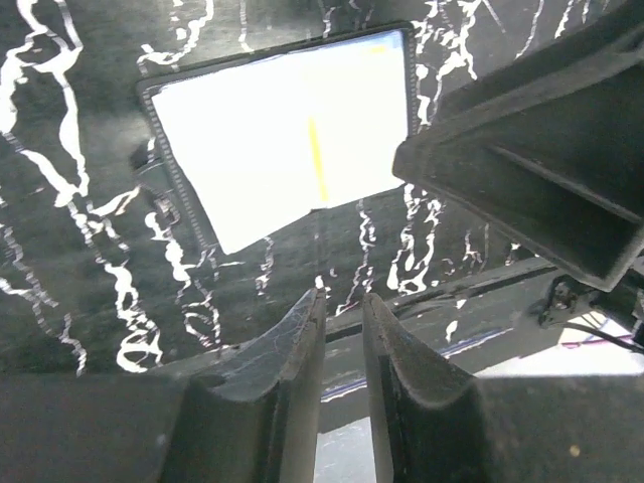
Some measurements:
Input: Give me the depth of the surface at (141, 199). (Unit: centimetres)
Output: 25.0
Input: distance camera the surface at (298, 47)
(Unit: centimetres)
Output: 23.8
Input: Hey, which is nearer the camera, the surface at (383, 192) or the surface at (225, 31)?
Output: surface at (225, 31)
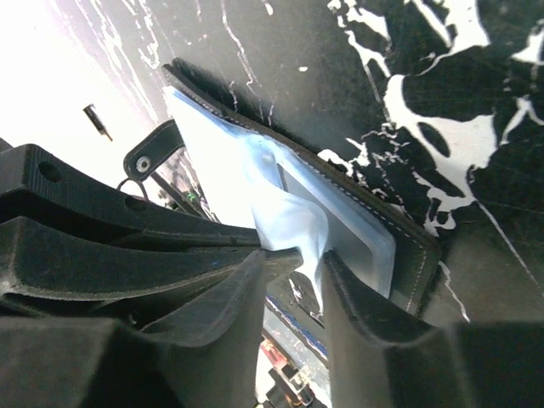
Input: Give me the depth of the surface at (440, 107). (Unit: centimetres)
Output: 7.5
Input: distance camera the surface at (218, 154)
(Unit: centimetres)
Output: 17.5
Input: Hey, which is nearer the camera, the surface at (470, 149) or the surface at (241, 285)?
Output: surface at (470, 149)
